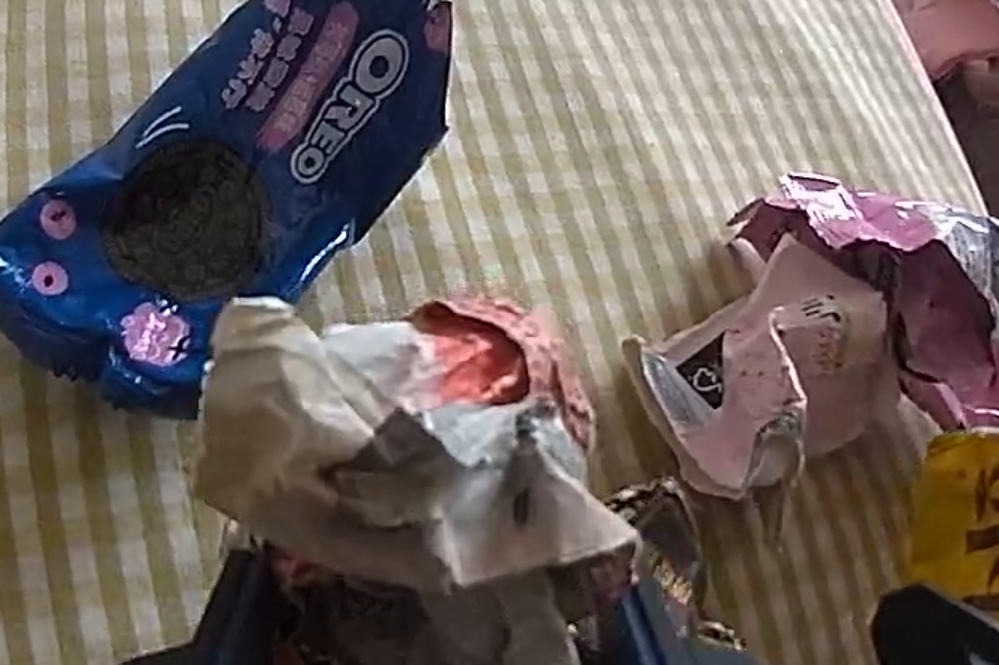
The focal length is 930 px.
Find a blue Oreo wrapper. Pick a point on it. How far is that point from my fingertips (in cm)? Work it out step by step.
Where the fingertips would meet: at (437, 582), depth ≈ 13.1 cm
Blue Oreo wrapper: at (265, 155), depth ≈ 19.3 cm
Ahead = object depth - fingertip depth = 19.3 - 13.1 = 6.2 cm
Right of the fingertips ≈ -3.7 cm
Down from the fingertips ≈ -7.4 cm
Total distance = sqrt(ahead^2 + right^2 + down^2) = sqrt(6.2^2 + (-3.7)^2 + (-7.4)^2) = 10.3 cm
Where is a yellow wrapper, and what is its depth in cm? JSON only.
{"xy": [992, 494], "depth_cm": 14.9}
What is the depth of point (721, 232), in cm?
25.3
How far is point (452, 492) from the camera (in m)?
0.099
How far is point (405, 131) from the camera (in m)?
0.198
